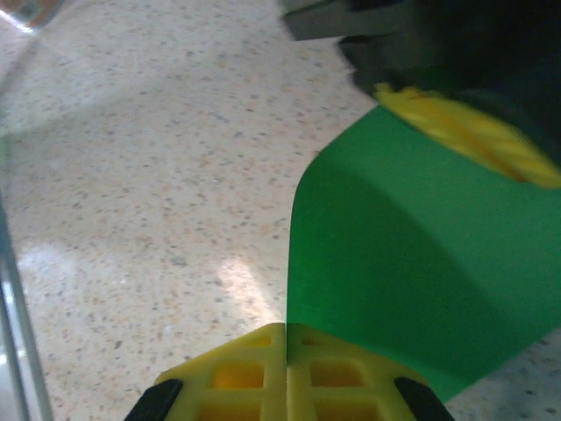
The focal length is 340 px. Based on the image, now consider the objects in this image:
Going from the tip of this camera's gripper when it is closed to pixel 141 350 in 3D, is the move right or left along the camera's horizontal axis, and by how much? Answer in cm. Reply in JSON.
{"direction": "left", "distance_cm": 7.5}

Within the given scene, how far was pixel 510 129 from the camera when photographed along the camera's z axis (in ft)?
0.217

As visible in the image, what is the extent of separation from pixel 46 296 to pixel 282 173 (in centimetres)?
18.1

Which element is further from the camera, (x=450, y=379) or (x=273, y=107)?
(x=273, y=107)

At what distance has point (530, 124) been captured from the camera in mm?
62

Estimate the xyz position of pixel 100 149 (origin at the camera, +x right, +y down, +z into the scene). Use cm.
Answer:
(-12.3, -4.4, 23.1)

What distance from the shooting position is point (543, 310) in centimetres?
11.1

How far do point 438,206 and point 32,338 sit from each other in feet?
0.831

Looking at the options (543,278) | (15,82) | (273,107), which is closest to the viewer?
(543,278)

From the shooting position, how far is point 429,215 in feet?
0.440

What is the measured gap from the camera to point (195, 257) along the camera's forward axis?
17.7cm

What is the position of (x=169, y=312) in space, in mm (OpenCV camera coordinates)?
(-58, 51, 177)

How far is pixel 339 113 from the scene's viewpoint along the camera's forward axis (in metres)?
0.159

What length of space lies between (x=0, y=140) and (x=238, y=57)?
0.795 feet

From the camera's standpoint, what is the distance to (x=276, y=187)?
16.5 cm

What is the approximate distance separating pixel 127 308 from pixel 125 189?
2.84 inches

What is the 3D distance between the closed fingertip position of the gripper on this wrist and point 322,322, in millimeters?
54

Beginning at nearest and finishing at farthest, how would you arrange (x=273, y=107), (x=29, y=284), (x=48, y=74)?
(x=273, y=107) < (x=29, y=284) < (x=48, y=74)

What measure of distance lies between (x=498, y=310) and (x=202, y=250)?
131mm

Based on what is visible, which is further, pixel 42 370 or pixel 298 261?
pixel 42 370

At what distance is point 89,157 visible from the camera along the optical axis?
0.770 ft

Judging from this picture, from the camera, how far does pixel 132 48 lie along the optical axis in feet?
0.784

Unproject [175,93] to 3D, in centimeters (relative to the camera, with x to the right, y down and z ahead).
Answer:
(-6.5, -7.4, 21.0)

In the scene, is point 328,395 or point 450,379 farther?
point 450,379

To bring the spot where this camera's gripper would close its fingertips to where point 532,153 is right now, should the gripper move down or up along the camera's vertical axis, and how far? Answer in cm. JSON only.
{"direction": "up", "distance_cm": 4.8}

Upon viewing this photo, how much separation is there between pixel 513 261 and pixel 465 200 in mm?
26

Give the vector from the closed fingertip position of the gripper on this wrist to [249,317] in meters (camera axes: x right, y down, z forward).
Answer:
(-0.016, 0.013, 0.064)
